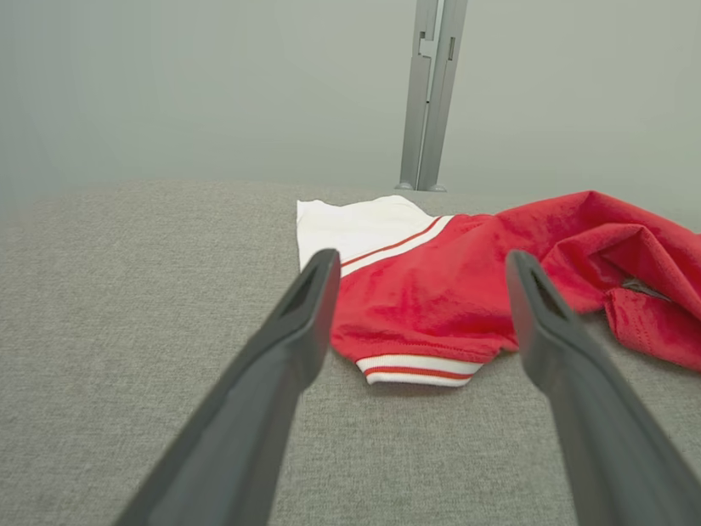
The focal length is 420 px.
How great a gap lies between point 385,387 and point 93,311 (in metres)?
0.19

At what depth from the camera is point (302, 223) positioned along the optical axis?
0.37 meters

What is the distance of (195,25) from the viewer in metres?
0.65

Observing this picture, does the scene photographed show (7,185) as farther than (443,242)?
Yes

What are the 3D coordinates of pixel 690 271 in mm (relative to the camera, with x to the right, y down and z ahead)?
(217, 6, 236)

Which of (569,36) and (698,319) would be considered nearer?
(698,319)

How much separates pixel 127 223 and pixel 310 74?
430 millimetres

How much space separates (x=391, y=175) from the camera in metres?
0.78

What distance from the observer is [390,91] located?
0.69 m

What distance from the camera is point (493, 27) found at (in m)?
0.62

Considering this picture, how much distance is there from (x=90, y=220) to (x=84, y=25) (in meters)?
0.46

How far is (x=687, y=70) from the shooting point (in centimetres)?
63.3

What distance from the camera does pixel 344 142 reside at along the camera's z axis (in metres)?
0.74

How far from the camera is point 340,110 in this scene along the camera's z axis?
71.2cm

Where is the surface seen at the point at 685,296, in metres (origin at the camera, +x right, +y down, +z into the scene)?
(0.204, 0.021, 0.226)

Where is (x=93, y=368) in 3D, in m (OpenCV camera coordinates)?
(-0.140, 0.058, 0.249)

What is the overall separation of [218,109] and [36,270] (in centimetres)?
47.7

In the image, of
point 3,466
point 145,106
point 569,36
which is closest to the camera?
point 3,466

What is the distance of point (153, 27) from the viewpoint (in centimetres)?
65.5

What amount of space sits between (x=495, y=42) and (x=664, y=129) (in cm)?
38.1

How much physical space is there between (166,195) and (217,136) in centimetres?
36.3

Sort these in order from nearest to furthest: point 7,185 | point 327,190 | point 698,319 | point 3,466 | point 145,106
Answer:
point 3,466 < point 698,319 < point 327,190 < point 145,106 < point 7,185

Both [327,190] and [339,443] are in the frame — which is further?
[327,190]
